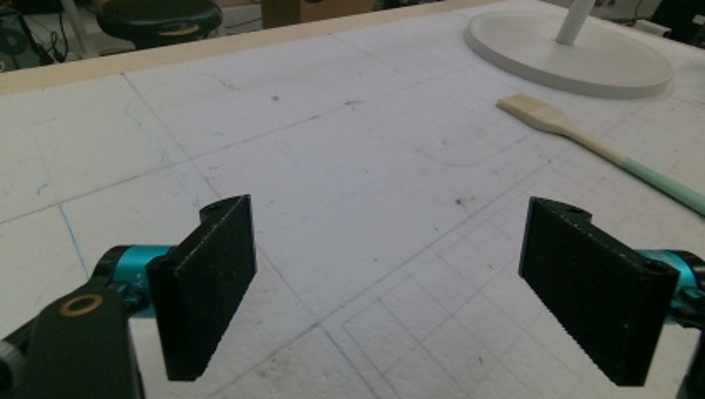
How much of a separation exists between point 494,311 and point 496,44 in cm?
31.6

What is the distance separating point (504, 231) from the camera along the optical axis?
0.188m

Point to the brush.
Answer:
[582, 138]

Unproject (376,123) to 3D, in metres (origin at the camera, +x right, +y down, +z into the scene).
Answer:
(0.018, -0.053, 0.258)

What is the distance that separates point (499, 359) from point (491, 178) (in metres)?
0.117

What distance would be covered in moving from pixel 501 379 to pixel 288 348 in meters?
0.078

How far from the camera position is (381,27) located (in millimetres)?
414

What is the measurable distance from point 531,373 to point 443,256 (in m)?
0.058

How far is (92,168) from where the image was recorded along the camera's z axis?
0.193 m

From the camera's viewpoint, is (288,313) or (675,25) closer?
(288,313)

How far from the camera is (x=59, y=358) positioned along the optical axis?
4.8 cm

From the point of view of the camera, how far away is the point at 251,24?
2.184 m

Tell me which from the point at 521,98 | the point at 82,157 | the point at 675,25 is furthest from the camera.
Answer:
the point at 675,25

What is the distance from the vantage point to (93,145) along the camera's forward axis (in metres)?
0.209

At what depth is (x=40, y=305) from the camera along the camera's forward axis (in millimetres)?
134

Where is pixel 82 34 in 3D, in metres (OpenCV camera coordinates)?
(-1.169, -0.716, 1.553)

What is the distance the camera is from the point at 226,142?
224 millimetres

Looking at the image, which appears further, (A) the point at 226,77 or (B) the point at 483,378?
(A) the point at 226,77
